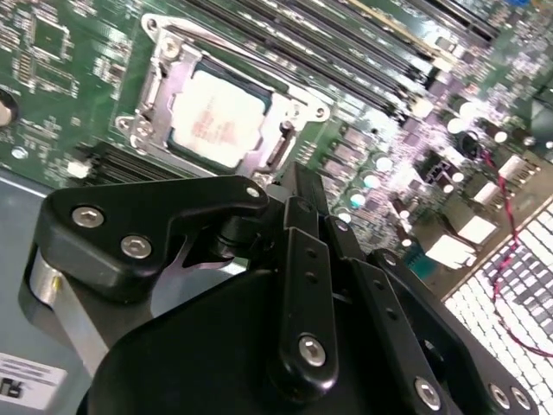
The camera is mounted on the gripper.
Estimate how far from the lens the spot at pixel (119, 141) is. 19.7 centimeters.
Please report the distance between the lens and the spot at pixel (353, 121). 18.7 centimeters.
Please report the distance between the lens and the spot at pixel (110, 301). 6.9 centimeters.
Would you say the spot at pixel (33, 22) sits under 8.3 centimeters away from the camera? No.
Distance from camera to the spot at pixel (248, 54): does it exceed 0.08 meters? Yes.
